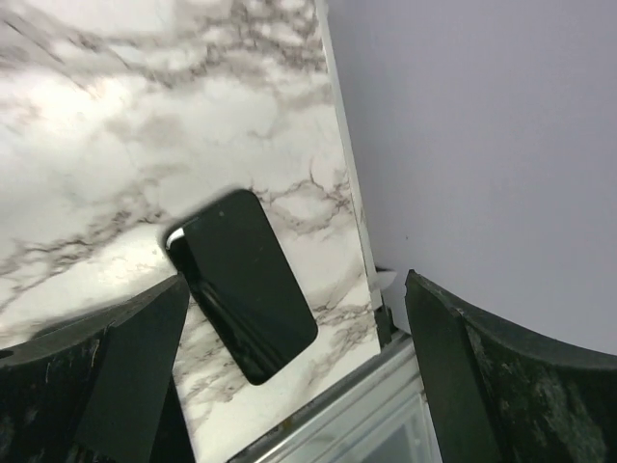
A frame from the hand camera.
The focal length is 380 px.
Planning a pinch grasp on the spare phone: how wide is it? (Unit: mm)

72 mm

